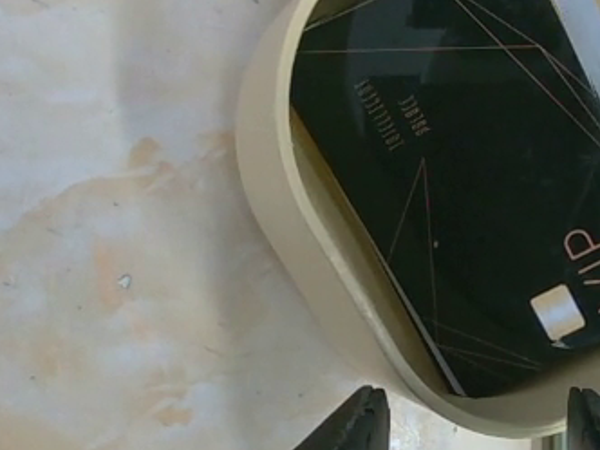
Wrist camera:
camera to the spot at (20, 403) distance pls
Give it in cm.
16.3 centimeters

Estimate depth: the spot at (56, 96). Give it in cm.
16.7 centimeters

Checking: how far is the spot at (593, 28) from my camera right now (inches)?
6.2 inches

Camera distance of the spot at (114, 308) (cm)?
16.8 centimeters

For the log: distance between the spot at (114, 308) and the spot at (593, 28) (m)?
0.114 meters

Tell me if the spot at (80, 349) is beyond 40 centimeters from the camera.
no

